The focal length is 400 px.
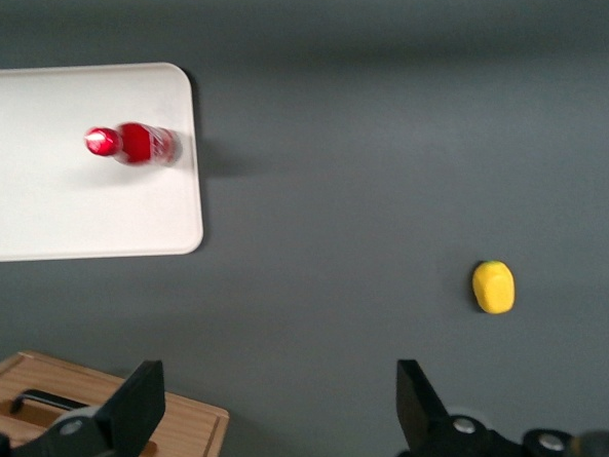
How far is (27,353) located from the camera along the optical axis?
0.60 metres

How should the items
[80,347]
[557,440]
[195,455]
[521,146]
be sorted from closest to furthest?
1. [557,440]
2. [195,455]
3. [521,146]
4. [80,347]

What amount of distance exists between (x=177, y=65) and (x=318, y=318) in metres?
0.42

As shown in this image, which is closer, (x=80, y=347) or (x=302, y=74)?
(x=302, y=74)

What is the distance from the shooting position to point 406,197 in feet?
1.90

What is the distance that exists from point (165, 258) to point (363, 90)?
1.229 ft

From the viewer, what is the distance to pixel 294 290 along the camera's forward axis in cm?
59.8

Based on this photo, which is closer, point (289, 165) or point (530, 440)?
point (530, 440)

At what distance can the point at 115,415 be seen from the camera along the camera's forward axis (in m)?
0.11

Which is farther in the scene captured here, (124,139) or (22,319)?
(22,319)

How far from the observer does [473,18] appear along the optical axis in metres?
0.54

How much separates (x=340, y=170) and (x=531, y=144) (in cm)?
27.8

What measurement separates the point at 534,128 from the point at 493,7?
176mm

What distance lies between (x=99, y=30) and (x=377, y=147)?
416mm

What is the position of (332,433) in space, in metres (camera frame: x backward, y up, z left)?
(-0.639, -0.335, -0.045)

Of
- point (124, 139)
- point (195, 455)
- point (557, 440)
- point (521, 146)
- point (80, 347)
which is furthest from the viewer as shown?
point (80, 347)

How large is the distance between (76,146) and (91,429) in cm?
56.4

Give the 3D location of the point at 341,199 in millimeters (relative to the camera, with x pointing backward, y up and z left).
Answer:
(-578, 42, -54)

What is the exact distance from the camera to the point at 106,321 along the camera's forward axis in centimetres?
60.1

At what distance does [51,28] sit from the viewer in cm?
53.3

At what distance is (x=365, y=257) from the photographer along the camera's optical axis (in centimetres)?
59.2

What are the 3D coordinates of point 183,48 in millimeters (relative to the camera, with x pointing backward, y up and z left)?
(-540, 247, 166)

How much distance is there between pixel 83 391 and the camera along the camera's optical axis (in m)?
0.56
